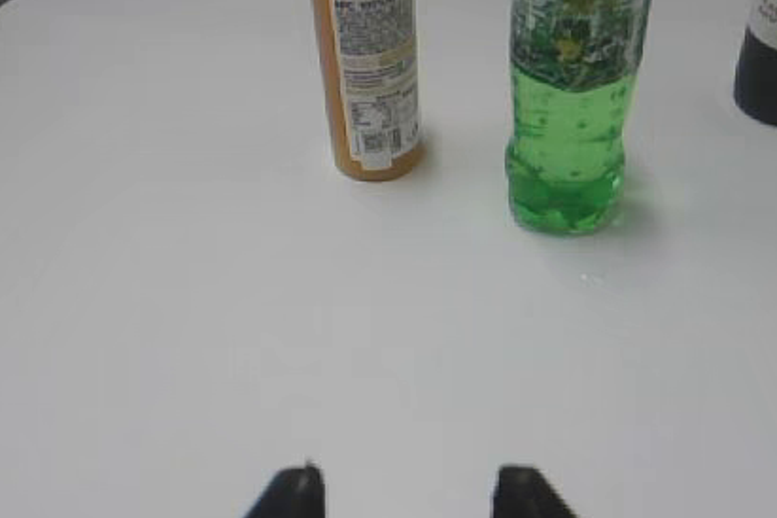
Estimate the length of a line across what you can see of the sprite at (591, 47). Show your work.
Actual span ≈ 5.6 cm
Opposite edges: (510, 43), (642, 51)
Span in the image = sqrt((642 - 510)^2 + (51 - 43)^2) = 132 px
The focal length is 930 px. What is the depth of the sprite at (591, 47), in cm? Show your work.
Depth = focal length * actual span / span in the image = 930 * 5.6 / 132 = 39.5 cm
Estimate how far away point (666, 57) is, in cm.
57.3
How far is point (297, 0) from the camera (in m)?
0.652
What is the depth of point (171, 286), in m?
0.471
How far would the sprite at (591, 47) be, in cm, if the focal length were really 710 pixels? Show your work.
Depth = focal length * actual span / span in the image = 710 * 5.6 / 132 = 30.1 cm
